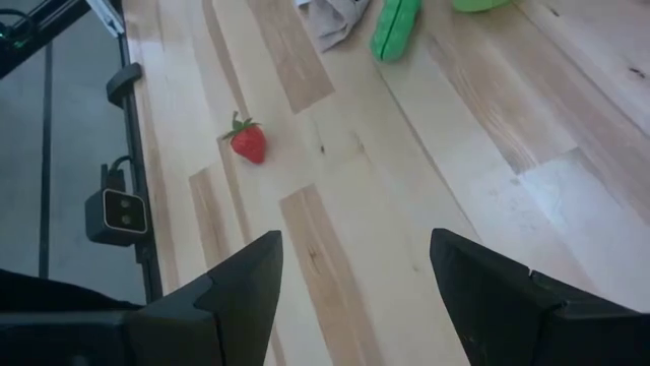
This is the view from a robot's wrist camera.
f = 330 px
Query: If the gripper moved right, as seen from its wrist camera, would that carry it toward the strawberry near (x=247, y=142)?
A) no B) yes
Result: A
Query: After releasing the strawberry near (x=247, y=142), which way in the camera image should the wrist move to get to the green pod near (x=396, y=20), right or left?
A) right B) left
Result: A
